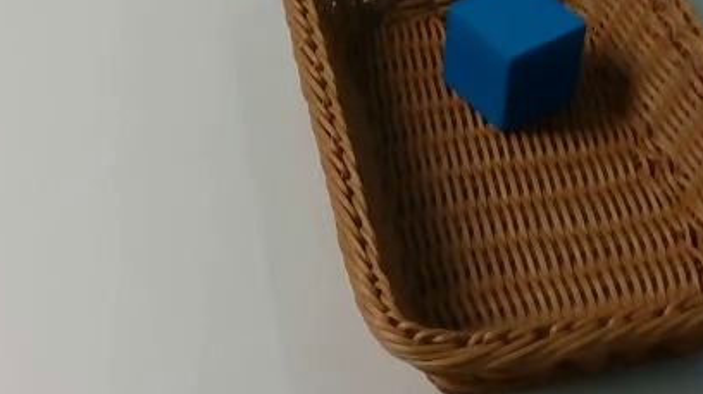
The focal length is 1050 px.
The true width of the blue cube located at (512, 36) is 8.0 centimeters.
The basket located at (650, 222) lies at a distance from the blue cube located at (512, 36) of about 11.3 centimeters.
